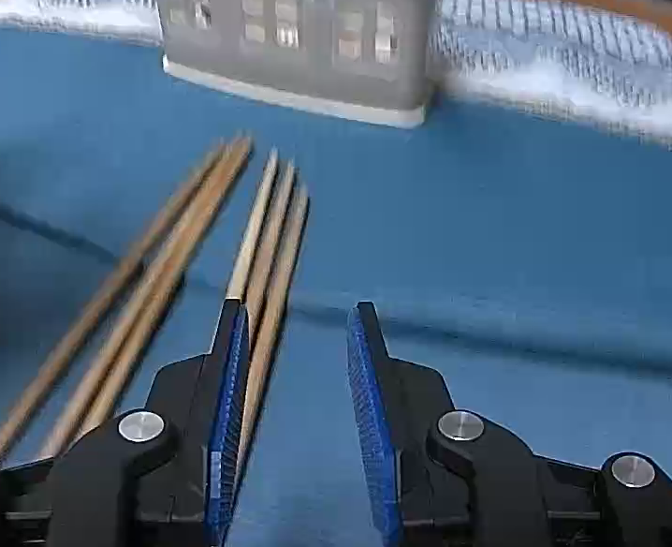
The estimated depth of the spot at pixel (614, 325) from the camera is 0.255 m.
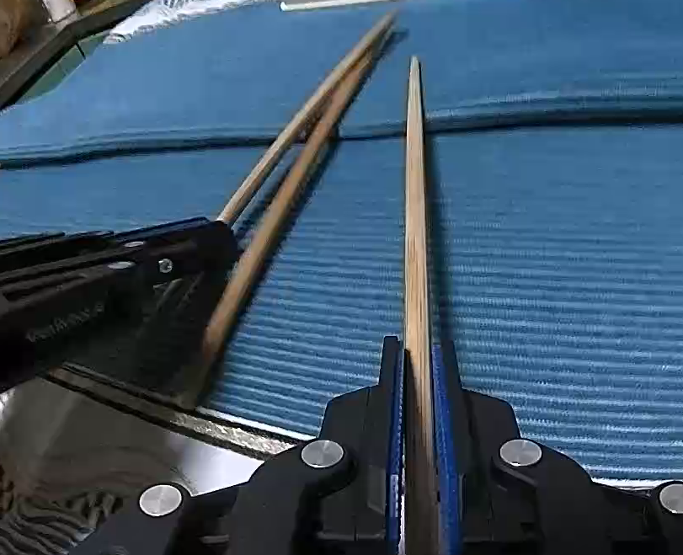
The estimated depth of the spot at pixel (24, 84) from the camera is 0.784 m.
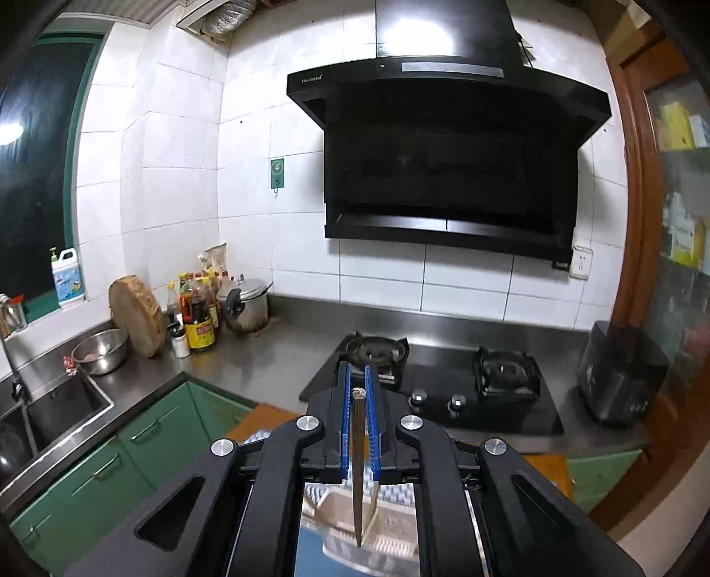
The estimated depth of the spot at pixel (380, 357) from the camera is 0.840 m.
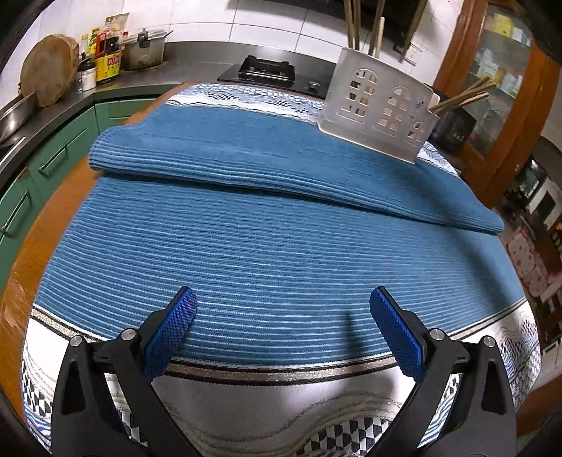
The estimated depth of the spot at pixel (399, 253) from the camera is 0.182 m.
